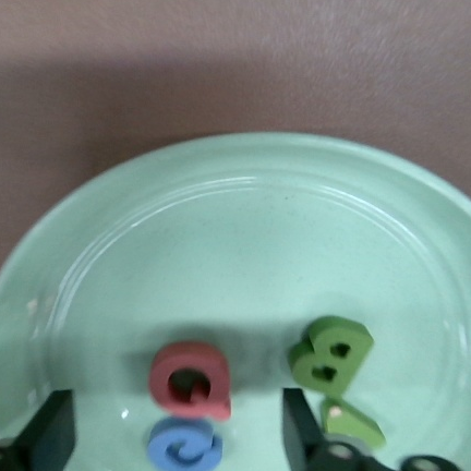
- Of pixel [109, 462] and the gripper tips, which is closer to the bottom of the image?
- Pixel [109, 462].
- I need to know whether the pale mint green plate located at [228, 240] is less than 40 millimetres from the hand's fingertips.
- No.
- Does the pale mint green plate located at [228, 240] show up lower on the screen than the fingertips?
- No.
